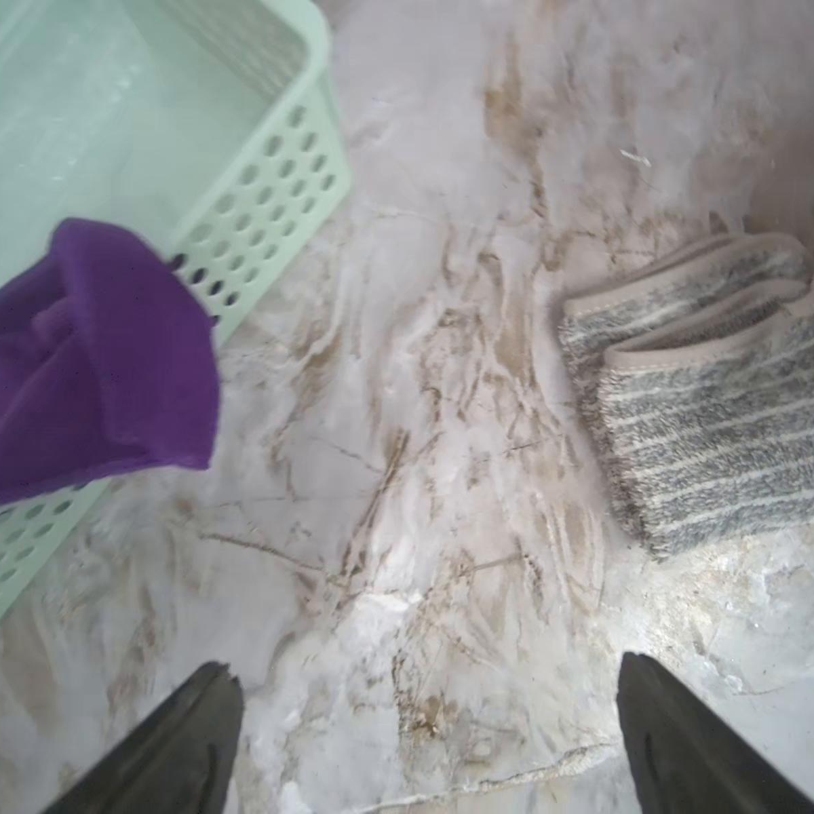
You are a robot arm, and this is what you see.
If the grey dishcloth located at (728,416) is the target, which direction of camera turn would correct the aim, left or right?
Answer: right
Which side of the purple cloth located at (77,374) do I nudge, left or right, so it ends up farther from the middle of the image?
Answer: right
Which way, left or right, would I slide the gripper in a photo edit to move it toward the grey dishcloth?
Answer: right
